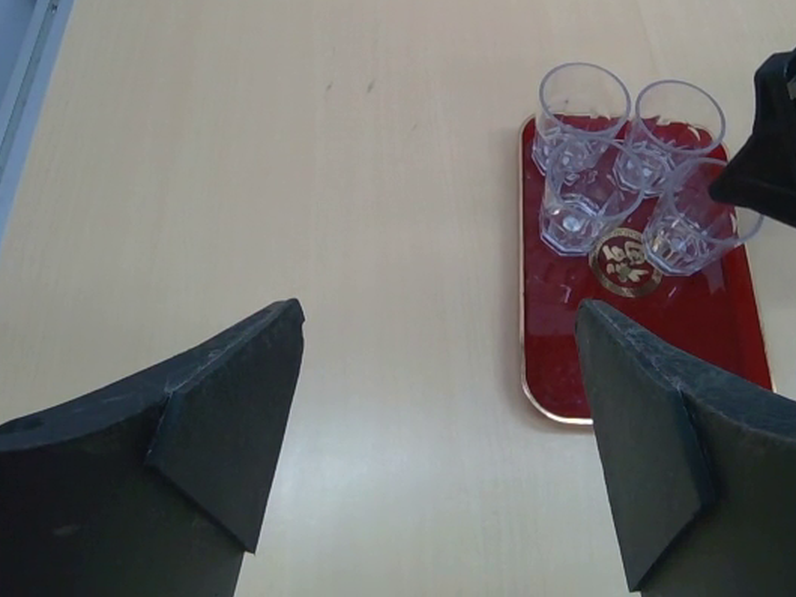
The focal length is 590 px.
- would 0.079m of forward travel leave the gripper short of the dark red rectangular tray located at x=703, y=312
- Yes.
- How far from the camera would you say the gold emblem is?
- 0.417m.
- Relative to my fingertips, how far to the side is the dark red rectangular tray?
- Right by 0.174m.
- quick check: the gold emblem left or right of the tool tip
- Right.
